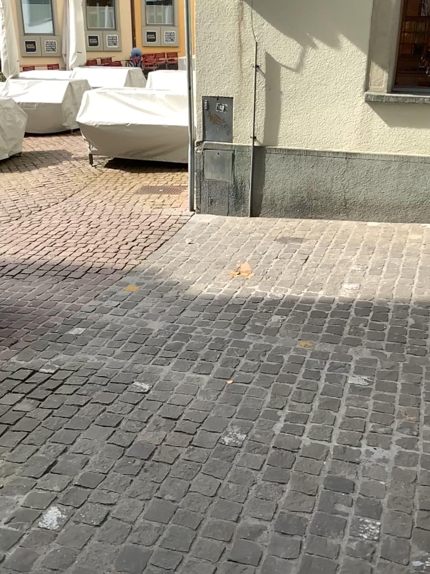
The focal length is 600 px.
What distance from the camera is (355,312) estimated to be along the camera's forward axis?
3799mm

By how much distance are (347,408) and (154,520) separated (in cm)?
109

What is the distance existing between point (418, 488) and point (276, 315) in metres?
1.70

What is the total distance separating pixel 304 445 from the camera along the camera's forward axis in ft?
8.31

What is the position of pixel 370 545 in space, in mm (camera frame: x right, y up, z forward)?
(514, -855, 1995)

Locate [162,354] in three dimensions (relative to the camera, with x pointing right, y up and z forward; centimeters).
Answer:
(-29, -38, 337)

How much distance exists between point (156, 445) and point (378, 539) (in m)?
0.97

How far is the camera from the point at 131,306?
159 inches

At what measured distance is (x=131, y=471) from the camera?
93.9 inches

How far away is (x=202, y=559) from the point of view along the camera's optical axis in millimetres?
1947

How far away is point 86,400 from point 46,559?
3.43ft

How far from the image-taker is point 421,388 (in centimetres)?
292

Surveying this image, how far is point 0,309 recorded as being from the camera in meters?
4.13

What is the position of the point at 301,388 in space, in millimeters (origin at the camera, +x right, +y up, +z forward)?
(429, -504, 2976)

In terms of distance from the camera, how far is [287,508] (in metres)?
2.17

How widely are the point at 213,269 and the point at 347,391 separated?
1.87 m

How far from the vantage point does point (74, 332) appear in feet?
12.1
